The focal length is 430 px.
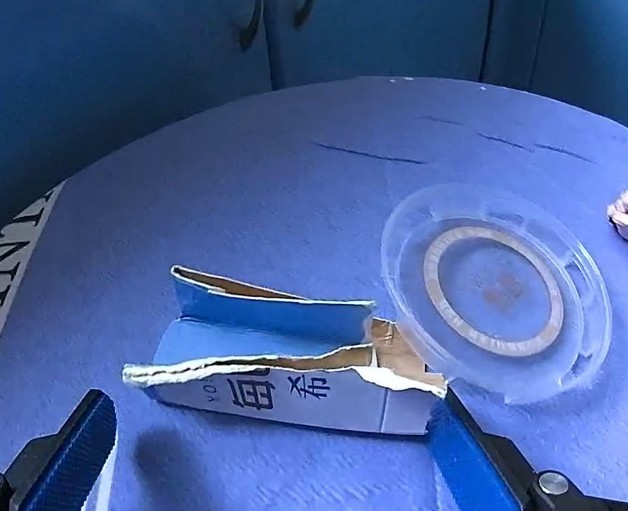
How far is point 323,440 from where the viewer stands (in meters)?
0.114

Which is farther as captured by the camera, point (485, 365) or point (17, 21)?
point (17, 21)

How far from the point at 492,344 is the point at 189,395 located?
0.097 meters

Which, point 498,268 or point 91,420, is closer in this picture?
point 91,420

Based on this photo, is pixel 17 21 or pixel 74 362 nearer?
pixel 74 362

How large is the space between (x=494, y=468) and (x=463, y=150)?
0.537 feet

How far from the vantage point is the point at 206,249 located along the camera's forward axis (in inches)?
6.34

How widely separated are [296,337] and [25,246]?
138 mm

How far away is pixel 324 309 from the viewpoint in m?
0.114

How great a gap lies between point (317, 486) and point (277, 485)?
1.1 cm

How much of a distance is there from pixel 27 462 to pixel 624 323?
0.195 meters

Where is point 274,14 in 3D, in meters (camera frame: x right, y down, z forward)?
(-0.027, -0.195, 0.308)

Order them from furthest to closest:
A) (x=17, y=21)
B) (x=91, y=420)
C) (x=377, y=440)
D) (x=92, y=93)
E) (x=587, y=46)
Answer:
(x=587, y=46)
(x=92, y=93)
(x=17, y=21)
(x=377, y=440)
(x=91, y=420)

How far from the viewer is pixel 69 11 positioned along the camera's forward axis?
0.576ft

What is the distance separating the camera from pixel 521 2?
3.201 feet

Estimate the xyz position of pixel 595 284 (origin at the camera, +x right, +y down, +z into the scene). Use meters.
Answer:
(0.116, 0.009, 0.148)

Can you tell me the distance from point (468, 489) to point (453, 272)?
8.5cm

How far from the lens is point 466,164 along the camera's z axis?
19.4 centimetres

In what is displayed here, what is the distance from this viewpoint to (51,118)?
19.7 cm

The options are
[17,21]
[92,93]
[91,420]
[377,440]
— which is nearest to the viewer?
[91,420]

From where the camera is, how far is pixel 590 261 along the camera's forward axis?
0.511ft

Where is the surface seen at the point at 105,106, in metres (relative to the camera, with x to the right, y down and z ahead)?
(-0.122, -0.092, 0.224)

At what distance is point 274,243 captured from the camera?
16.3cm
